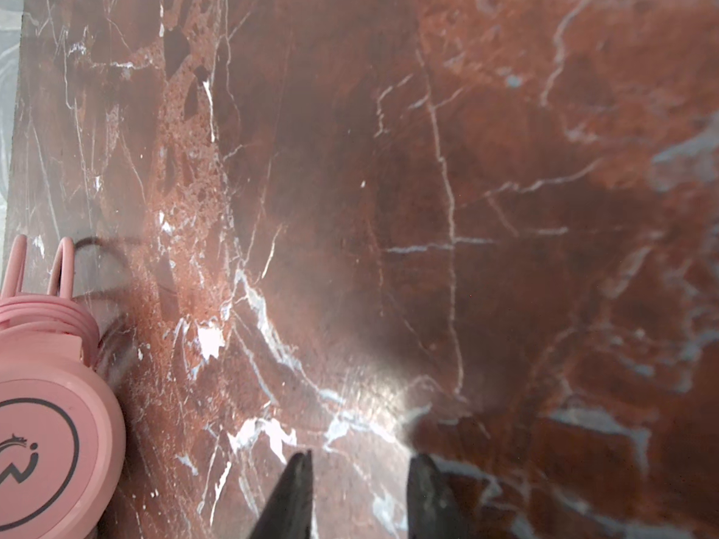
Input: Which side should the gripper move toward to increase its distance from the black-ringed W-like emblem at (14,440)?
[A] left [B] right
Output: [B]
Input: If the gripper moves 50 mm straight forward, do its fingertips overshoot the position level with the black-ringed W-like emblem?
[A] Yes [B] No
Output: [B]
